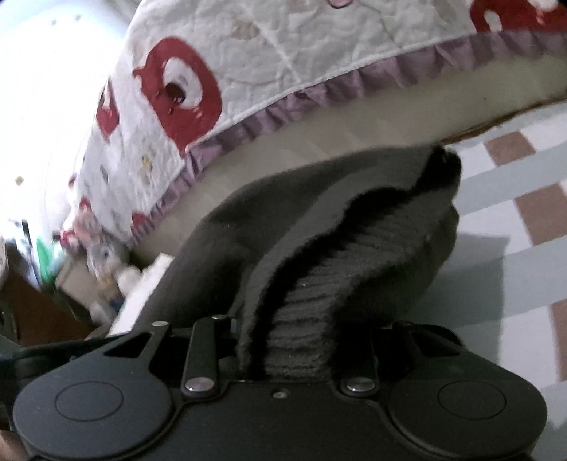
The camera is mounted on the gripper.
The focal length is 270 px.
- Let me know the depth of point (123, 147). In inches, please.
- 24.3 in
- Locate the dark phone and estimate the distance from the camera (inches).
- no dark phone in this image
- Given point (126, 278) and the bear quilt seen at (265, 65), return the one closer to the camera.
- the bear quilt seen at (265, 65)
